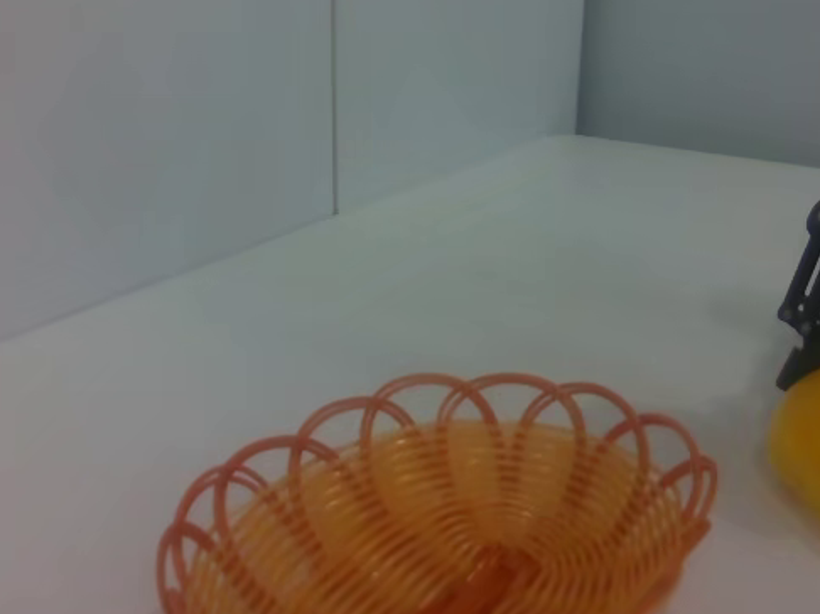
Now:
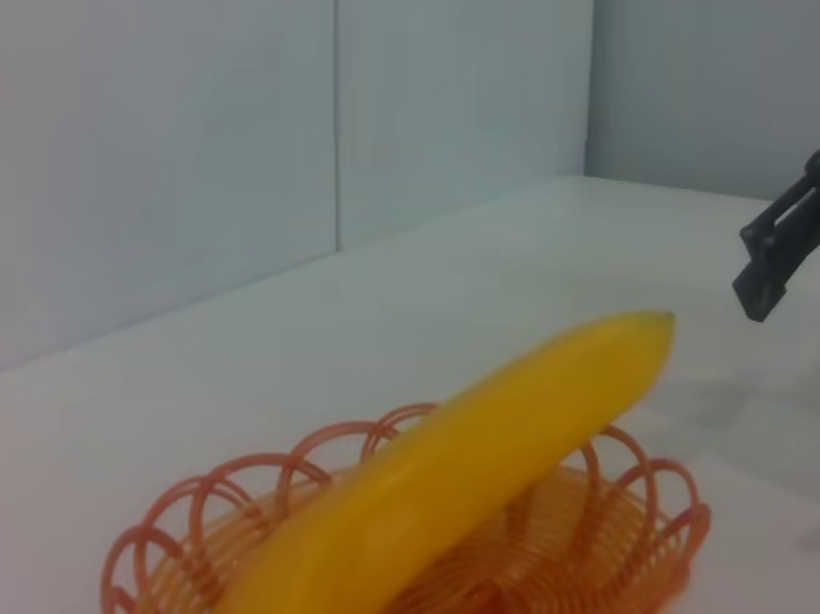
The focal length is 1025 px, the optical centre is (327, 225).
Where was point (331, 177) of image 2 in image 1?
[325, 142]
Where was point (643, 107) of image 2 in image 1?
[632, 66]
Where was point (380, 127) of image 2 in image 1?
[373, 91]
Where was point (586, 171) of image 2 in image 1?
[577, 128]
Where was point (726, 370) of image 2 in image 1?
[716, 326]
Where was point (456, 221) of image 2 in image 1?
[448, 183]
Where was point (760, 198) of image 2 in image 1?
[747, 155]
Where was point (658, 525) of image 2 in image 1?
[653, 477]
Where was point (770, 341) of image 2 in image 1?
[759, 297]
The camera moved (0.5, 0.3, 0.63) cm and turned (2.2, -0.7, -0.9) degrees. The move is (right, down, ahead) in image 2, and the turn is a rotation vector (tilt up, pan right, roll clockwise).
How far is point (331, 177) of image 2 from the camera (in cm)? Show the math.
In image 1: (325, 142)
Lens distortion: small
With the camera's turn undone = (325, 142) rotated by (-2.2, 0.7, 0.9) degrees = (339, 182)
Shift in x = 339 - 331 = 8 px, too small to triangulate
Depth ≈ 67.9 cm
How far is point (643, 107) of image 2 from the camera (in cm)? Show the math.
In image 1: (632, 66)
Lens distortion: small
With the camera's turn undone = (632, 66) rotated by (-2.2, 0.7, 0.9) degrees = (646, 110)
Shift in x = 646 - 643 = 3 px, too small to triangulate
Depth ≈ 92.9 cm
